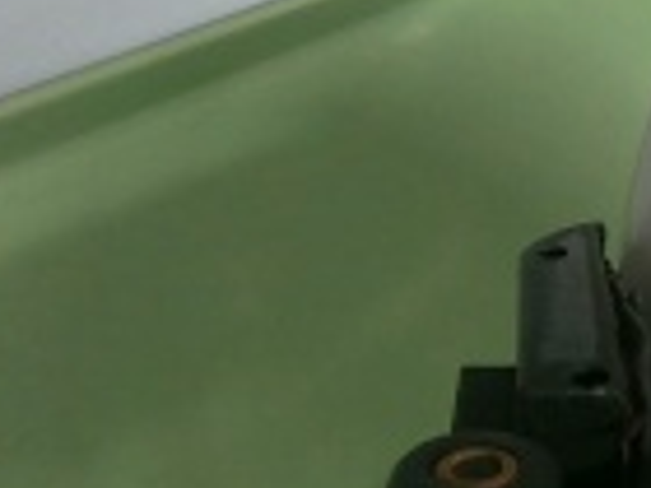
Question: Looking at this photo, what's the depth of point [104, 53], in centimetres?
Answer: 21.2

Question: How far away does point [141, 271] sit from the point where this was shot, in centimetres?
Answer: 19.8

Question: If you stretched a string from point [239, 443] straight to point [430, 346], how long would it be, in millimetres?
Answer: 46

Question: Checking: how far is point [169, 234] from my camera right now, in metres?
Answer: 0.202

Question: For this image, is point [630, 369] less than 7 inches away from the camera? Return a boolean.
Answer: True

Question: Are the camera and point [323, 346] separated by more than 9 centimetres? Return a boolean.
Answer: True

